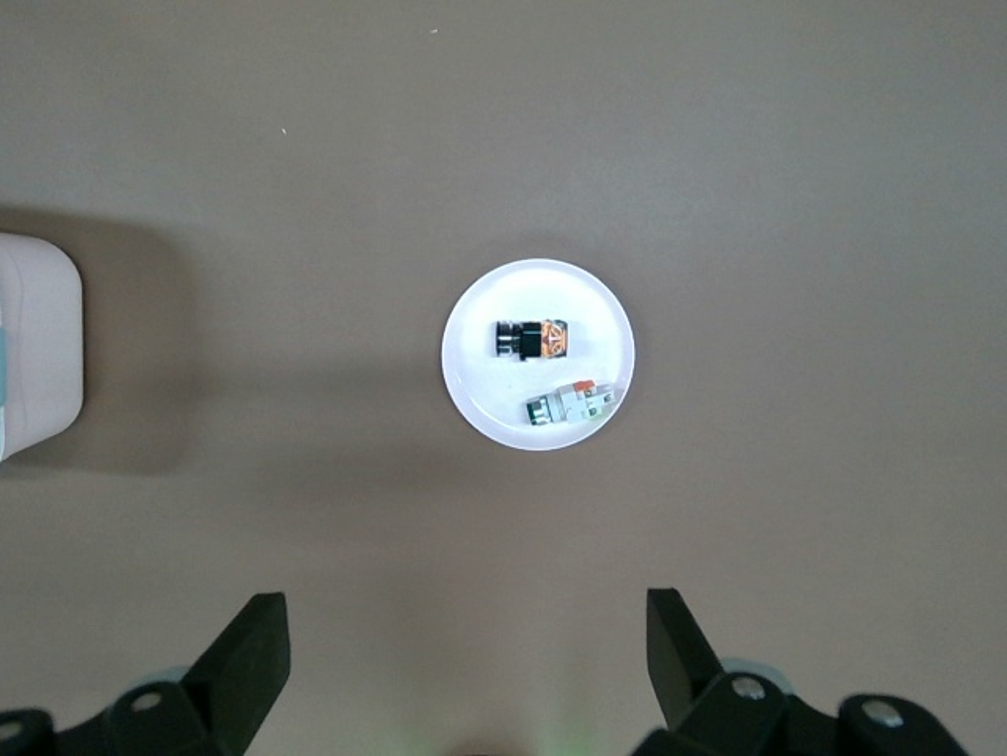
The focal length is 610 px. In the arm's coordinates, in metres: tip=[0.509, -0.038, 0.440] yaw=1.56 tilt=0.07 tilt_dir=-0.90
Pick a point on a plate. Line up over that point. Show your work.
Plate: pixel (491, 386)
Spot straight below the gripper: (514, 370)
Error right in the image ≈ -0.023 m
Error up in the image ≈ -0.016 m
Image right, in the arm's axes = (cos(yaw), sin(yaw)) = (cos(1.56), sin(1.56)) = (0.011, 1.000)
Image up, in the arm's axes = (-sin(yaw), cos(yaw)) = (-1.000, 0.011)
Move = error right · image right + error up · image up = -0.023 · (0.011, 1.000) + (-0.016) · (-1.000, 0.011) = (0.016, -0.023) m
New position = tip + move = (0.509, -0.038) + (0.016, -0.023) = (0.525, -0.061) m
Distance to move = √(0.016² + (-0.023)²) = 0.028 m
Lined up before the move (within 0.02 m)? 0.028 ≥ 0.02, so no
